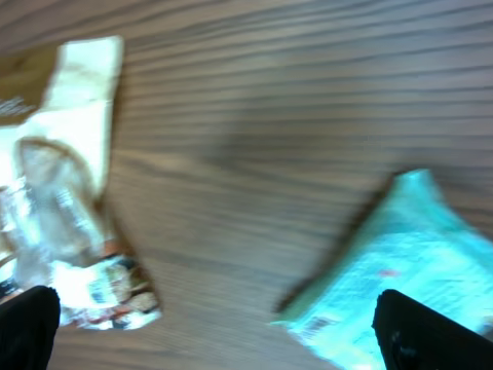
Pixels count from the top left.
How far must I push the gripper forward so the fingertips line up with the crinkled paper-and-foil snack bag at [21, 113]? Answer in a sentence.
Projected onto the approach axis, the distance from the fingertips to the crinkled paper-and-foil snack bag at [21, 113] comes to 13 cm.
Is the crinkled paper-and-foil snack bag at [21, 113] located on the left relative to the gripper in this image? Write 1 for yes and 0 for no.
1
For the hand to aim right at the crinkled paper-and-foil snack bag at [21, 113], up or down according to its camera? Answer in a sentence.
Per the wrist feed, pointing the jaws at the crinkled paper-and-foil snack bag at [21, 113] needs a move up.
